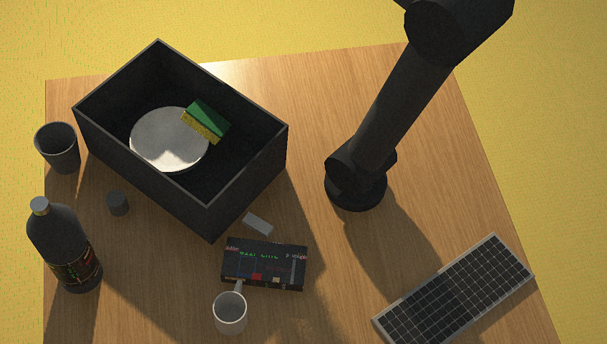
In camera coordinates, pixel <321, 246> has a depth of 4.7 feet.
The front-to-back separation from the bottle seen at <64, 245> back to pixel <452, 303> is 0.7 feet.
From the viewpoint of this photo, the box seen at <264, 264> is 4.4 feet away.
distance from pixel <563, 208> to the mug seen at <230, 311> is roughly 5.7 feet
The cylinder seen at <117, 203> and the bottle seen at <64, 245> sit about 0.8 feet from each other.
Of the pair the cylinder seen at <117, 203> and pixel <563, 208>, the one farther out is pixel <563, 208>.
